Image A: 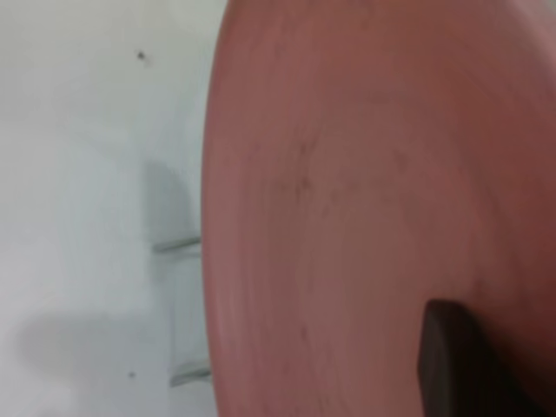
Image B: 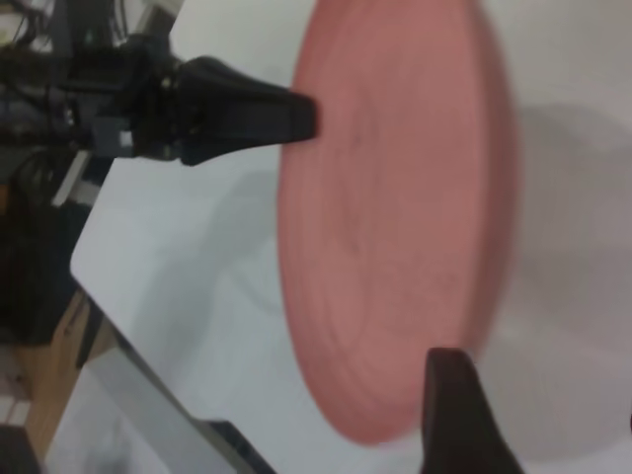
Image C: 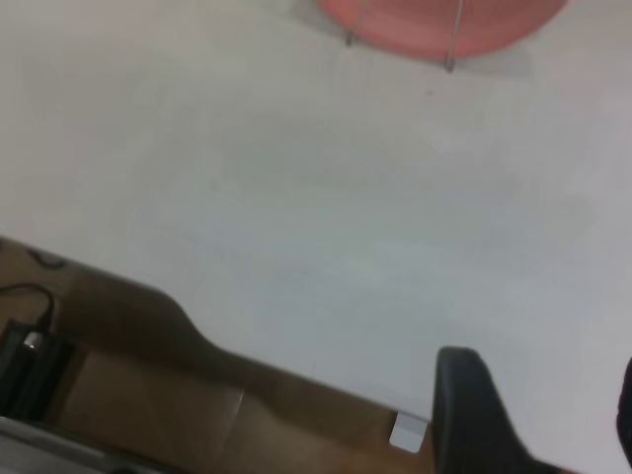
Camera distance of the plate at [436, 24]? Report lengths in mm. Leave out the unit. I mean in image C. 486
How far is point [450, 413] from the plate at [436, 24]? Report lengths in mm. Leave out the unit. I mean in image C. 443
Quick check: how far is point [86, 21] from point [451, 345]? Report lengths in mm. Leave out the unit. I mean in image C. 388
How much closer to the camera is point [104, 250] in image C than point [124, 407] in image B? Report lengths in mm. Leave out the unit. 840
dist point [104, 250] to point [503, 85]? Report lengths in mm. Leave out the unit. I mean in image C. 335
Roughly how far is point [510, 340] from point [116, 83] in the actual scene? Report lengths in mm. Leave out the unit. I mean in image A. 318
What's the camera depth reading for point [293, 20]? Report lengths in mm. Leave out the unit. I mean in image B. 595
